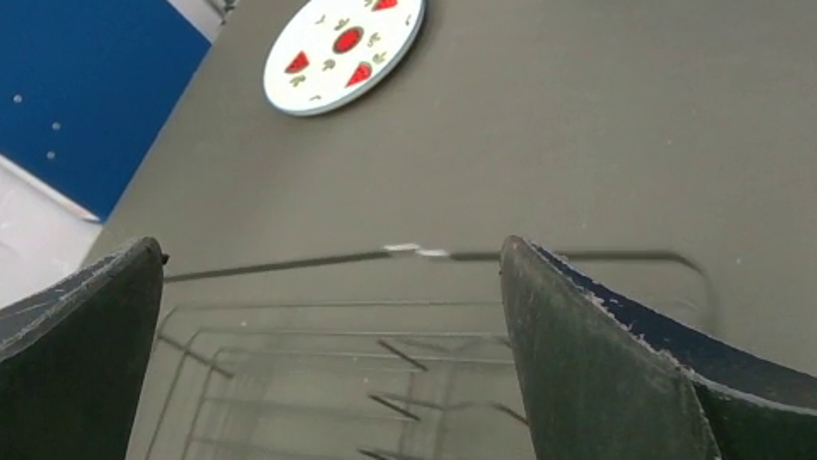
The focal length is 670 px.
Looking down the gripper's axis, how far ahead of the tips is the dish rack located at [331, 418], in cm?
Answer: about 8 cm
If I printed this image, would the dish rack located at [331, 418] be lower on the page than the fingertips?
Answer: yes
